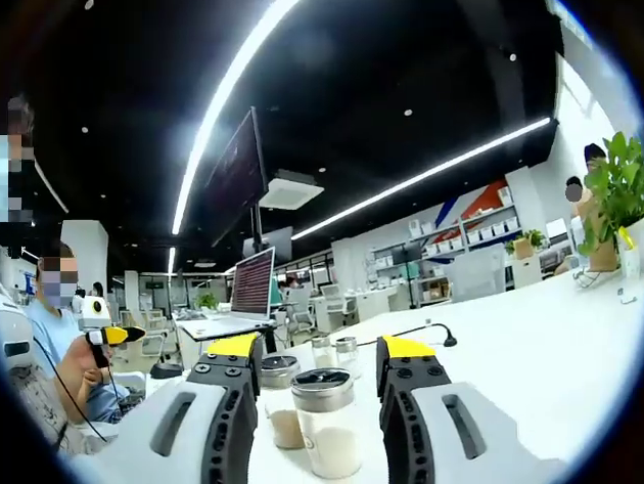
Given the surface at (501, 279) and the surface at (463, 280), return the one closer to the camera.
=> Checking the surface at (501, 279) against the surface at (463, 280), the one with less depth is the surface at (501, 279).
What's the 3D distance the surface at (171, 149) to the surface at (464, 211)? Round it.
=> The distance from the surface at (171, 149) to the surface at (464, 211) is 19 feet.
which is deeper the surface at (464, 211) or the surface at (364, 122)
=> Of the surface at (464, 211) and the surface at (364, 122), the one with the larger depth is the surface at (464, 211).
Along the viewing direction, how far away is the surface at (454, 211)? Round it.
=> The z-distance from the camera to the surface at (454, 211) is 15 feet.
